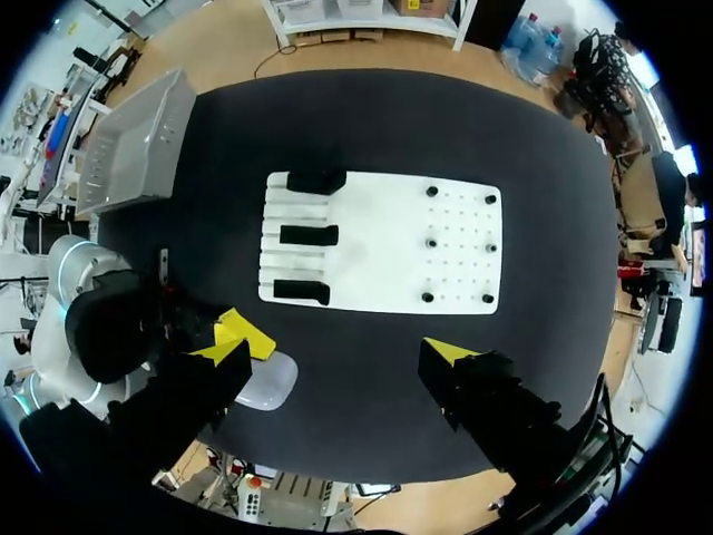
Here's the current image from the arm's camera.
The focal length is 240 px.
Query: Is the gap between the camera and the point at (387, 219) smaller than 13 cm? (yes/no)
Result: No
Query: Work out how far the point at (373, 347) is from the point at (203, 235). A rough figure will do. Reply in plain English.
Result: Roughly 27 cm.
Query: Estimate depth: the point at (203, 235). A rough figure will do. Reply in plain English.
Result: Somewhere near 29 cm.
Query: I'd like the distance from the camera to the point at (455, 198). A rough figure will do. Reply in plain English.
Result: About 25 cm from the camera.
